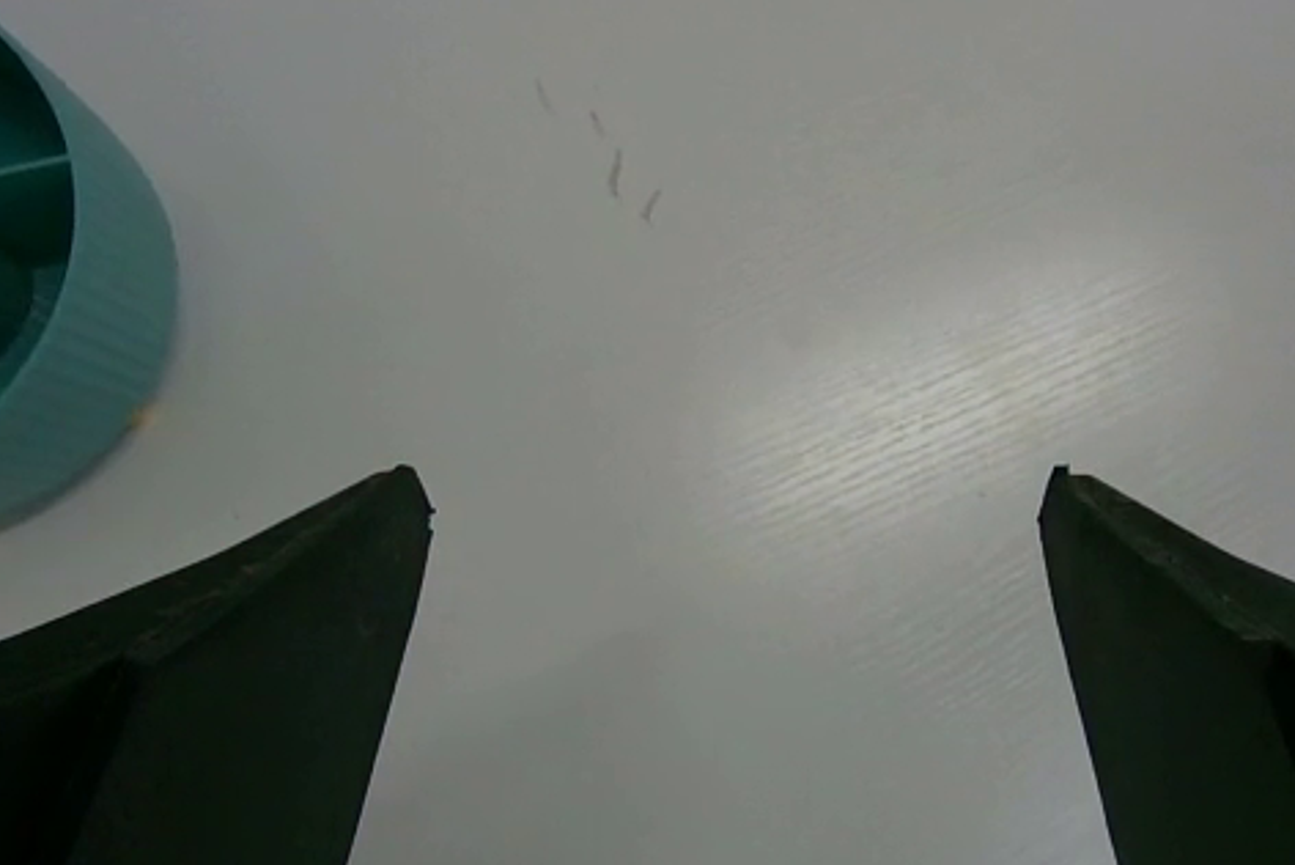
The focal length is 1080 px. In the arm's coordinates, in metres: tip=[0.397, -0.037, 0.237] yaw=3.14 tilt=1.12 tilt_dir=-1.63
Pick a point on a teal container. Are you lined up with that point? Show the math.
Teal container: at (1, 311)
Spot straight below the gripper: (676, 584)
Gap right in the image: about -0.202 m
Gap up in the image: about 0.077 m
Image right, in the arm's axes = (cos(yaw), sin(yaw)) = (cos(3.14), sin(3.14)) = (-1.000, 0.002)
Image up, in the arm's axes = (-sin(yaw), cos(yaw)) = (-0.002, -1.000)
Move = gap right * image right + gap up * image up = -0.202 * (-1.000, 0.002) + 0.077 * (-0.002, -1.000) = (0.202, -0.077) m
Goal = tip + move = (0.397, -0.037) + (0.202, -0.077) = (0.599, -0.114) m
Distance to move = sqrt(0.202^2 + (-0.077)^2) = 0.216 m
Lined up (within 0.02 m)? 0.216 >= 0.02, so no
